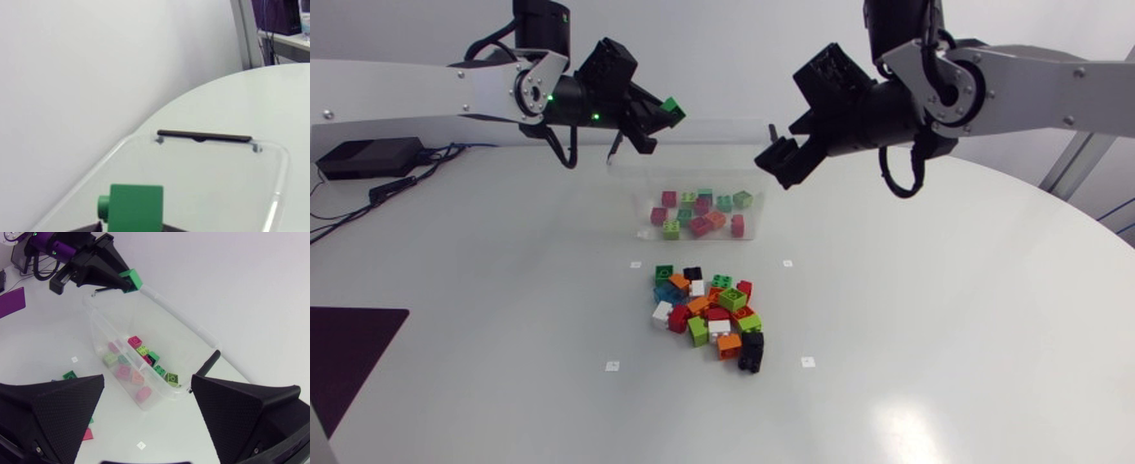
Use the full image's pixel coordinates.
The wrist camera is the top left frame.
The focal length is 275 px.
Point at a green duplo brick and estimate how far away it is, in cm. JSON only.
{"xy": [136, 226], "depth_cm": 9.1}
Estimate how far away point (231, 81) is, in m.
0.81
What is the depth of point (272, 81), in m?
0.72
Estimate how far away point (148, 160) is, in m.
0.32
